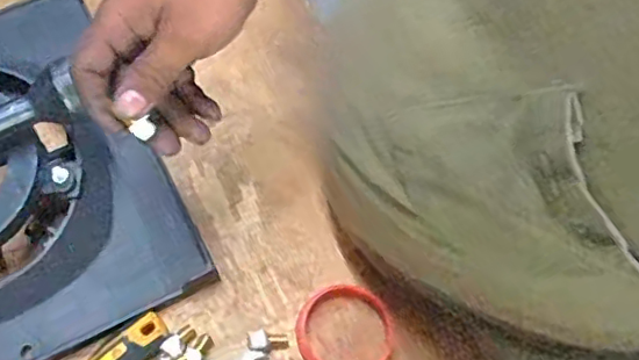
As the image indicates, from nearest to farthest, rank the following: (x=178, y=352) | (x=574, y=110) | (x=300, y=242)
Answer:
1. (x=574, y=110)
2. (x=178, y=352)
3. (x=300, y=242)

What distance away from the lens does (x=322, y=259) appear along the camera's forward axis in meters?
0.519

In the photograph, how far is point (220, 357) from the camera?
48.1cm

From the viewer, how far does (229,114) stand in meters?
0.557

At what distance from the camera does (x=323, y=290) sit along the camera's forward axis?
51.1cm

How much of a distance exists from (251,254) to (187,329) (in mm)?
76

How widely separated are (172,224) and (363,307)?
0.510ft

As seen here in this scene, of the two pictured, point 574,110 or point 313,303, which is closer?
point 574,110

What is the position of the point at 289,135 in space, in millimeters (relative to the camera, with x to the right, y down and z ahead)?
(-26, -37, 555)

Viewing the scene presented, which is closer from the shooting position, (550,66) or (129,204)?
(550,66)

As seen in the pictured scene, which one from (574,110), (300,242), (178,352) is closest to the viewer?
(574,110)

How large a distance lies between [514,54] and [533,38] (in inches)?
0.43

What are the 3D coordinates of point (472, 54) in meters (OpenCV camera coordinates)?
(0.059, -0.051, 0.276)

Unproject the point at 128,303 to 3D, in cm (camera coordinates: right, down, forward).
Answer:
(-14.1, 9.1, 47.6)

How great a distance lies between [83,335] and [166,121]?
0.187m

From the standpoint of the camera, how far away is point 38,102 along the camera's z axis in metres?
0.429

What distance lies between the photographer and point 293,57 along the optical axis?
58.1 cm

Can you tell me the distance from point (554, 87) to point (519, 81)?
16 millimetres

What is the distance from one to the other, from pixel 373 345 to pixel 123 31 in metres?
0.291

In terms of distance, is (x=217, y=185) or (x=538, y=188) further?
(x=217, y=185)

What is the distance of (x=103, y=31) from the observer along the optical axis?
0.347 metres

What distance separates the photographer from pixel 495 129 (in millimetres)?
267

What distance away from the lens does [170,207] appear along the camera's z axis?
0.503 metres
